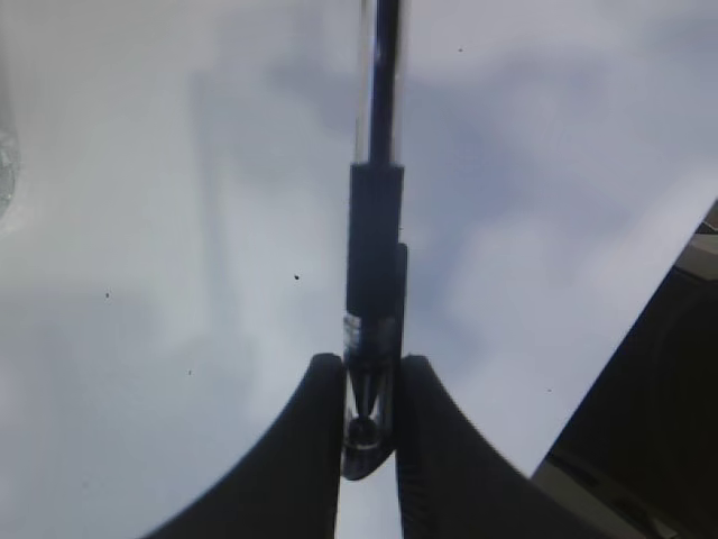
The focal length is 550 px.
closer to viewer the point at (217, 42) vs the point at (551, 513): the point at (551, 513)
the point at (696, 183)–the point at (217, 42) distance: 236 mm
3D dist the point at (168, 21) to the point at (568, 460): 643 mm
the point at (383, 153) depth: 95 mm
